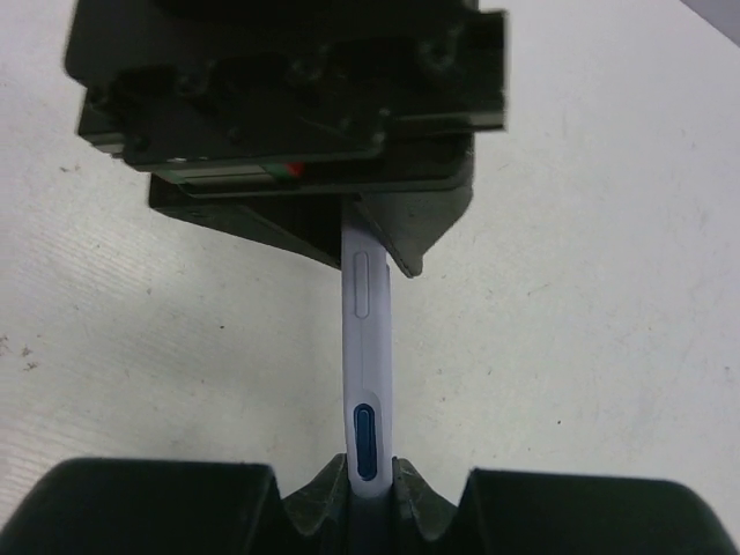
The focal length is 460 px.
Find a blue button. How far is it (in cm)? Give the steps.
Pixel: (365, 441)
Opposite edges: (363, 403), (368, 480)
Apparent span = √((368 − 363)² + (480 − 403)²) = 77 px
Physical span ≈ 1.9 cm
Depth = focal length × physical span ÷ apparent span = 460 × 1.9 ÷ 77 = 11.4 cm
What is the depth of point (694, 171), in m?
0.44
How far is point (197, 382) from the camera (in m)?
0.24
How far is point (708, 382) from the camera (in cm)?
36.9
